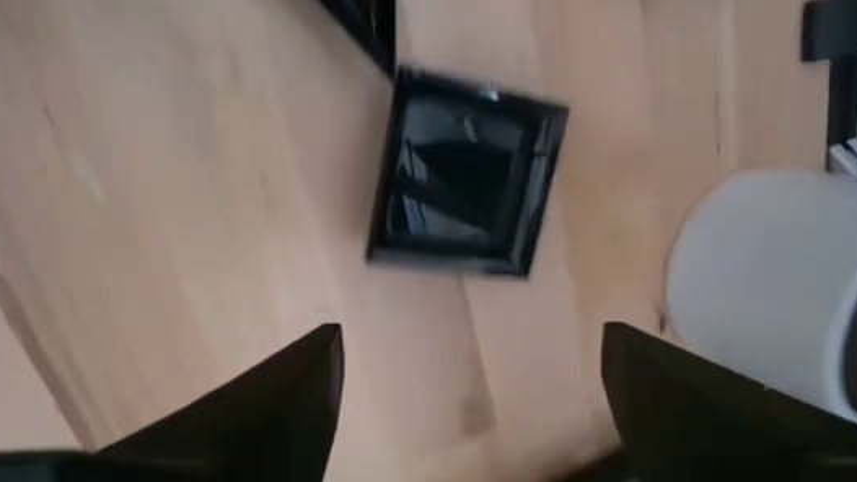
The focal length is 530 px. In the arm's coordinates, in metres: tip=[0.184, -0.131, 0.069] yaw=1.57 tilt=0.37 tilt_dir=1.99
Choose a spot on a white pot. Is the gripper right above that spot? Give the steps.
White pot: at (800, 310)
Spot straight below the gripper: (379, 268)
Gap right in the image ≈ 0.133 m
Gap up in the image ≈ -0.013 m
Image right, in the arm's axes = (cos(yaw), sin(yaw)) = (cos(1.57), sin(1.57)) = (0.001, 1.000)
Image up, in the arm's axes = (-sin(yaw), cos(yaw)) = (-1.000, 0.001)
Move = gap right * image right + gap up * image up = 0.133 * (0.001, 1.000) + (-0.013) * (-1.000, 0.001) = (0.013, 0.133) m
Goal = tip + move = (0.184, -0.131) + (0.013, 0.133) = (0.197, 0.002) m
Distance to move = sqrt(0.013^2 + 0.133^2) = 0.134 m
Lined up (within 0.02 m)? 0.134 >= 0.02, so no
